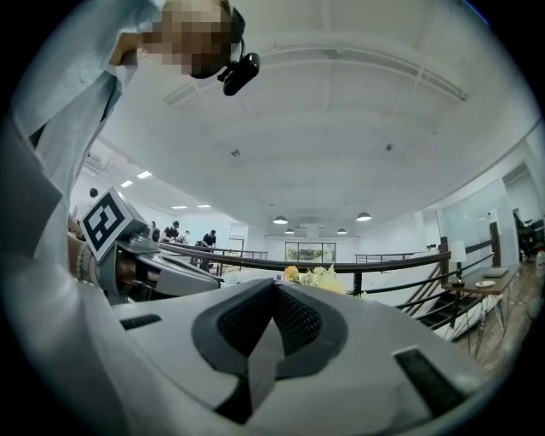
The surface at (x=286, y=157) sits 130.8in from the camera.
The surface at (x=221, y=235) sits 211.3in from the camera.
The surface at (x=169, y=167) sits 82.9in from the camera.
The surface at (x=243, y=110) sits 80.4in from the camera.
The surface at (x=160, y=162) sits 74.7in from the camera.
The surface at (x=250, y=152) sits 125.5in from the camera.
